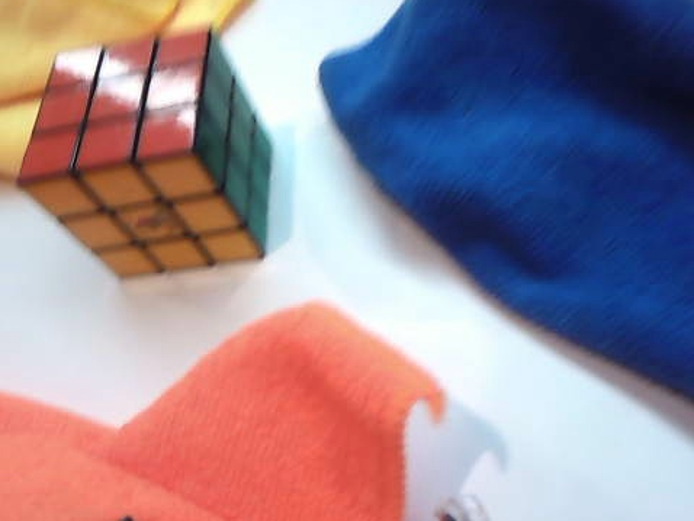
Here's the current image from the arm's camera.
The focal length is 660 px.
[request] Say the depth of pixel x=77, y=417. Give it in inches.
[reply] 8.0 in
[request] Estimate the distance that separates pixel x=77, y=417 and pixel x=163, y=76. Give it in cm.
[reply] 10.8 cm
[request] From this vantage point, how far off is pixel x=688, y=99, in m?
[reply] 0.193 m
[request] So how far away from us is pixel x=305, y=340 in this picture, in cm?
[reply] 15.7 cm
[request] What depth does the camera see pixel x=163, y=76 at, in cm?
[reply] 20.6 cm
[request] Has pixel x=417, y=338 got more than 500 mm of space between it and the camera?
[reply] no
